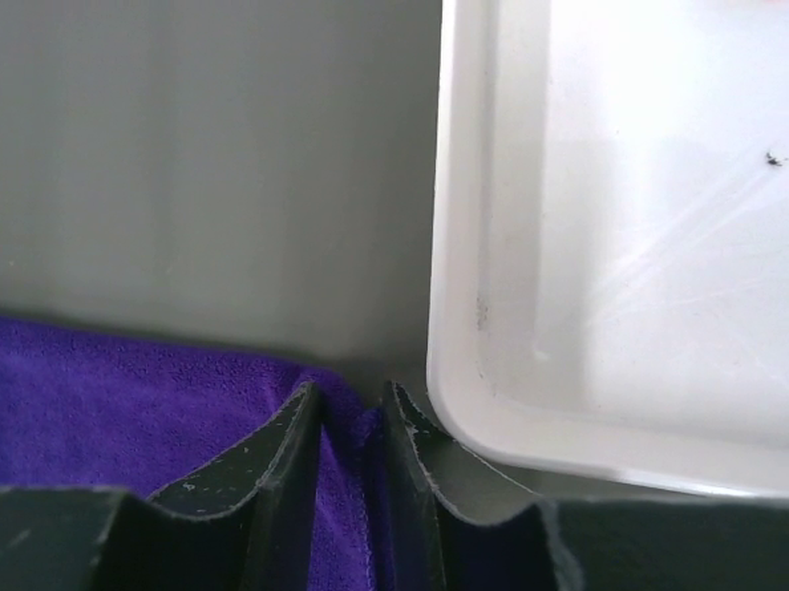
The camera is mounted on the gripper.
Query: Are my fingertips within 300 millimeters of the towel at pixel (72, 385)?
Result: yes
